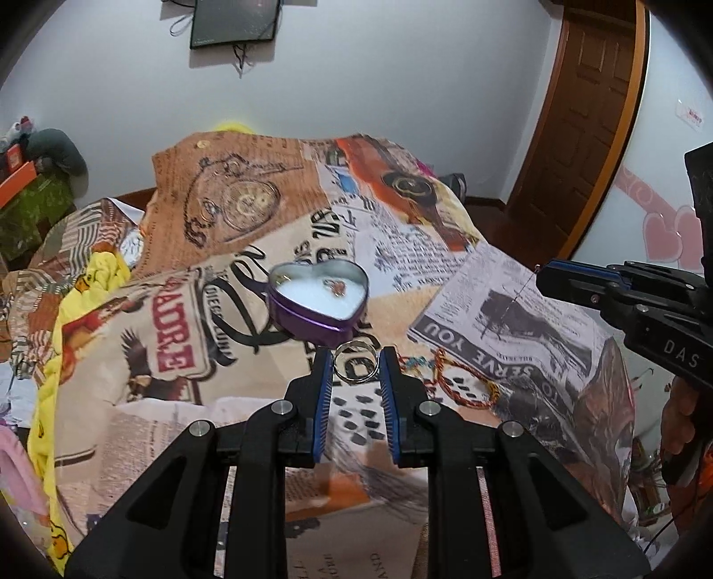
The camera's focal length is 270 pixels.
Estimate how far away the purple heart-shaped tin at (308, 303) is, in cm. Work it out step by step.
Real span ≈ 8.9 cm
Edges: (268, 303), (366, 303)
Apparent span = 366 − 268 = 98 px
Distance from the camera = focal length × real span / apparent span = 270 × 8.9 / 98 = 24.5 cm
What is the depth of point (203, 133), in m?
0.57
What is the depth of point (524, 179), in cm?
175.5
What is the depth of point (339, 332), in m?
0.23
